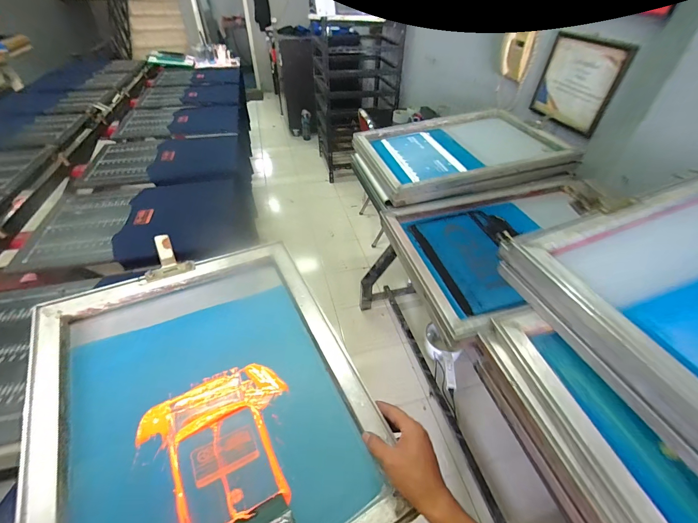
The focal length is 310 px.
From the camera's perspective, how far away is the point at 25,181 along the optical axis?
1132mm

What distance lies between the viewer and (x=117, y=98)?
1752 millimetres

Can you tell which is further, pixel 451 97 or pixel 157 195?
pixel 451 97

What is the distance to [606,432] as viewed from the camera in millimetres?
447

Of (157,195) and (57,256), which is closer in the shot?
(57,256)

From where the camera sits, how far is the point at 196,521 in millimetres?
372

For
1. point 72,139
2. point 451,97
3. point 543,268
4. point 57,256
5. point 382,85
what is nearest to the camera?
point 543,268

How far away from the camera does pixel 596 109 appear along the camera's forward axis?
1.009 metres

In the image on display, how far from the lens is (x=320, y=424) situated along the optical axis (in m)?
0.466

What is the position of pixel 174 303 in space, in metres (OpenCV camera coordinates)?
(-0.318, 0.076, 0.574)

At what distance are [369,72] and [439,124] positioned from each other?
1.630 metres

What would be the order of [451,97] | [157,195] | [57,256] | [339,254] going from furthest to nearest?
[339,254]
[451,97]
[157,195]
[57,256]

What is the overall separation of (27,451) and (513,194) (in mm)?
1183

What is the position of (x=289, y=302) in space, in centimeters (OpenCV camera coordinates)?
(-10.7, 7.3, 56.7)

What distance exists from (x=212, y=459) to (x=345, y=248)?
5.661 feet

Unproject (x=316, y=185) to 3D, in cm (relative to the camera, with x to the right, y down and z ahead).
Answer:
(-27.8, -64.0, 266.3)

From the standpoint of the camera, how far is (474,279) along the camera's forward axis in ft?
2.518

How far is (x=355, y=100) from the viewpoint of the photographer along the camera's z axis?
2.638 metres

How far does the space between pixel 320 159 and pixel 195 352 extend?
2.537 metres

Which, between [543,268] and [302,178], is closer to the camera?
[543,268]

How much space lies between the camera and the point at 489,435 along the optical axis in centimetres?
124.7

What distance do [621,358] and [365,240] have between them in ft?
5.643

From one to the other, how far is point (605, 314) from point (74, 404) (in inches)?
28.87
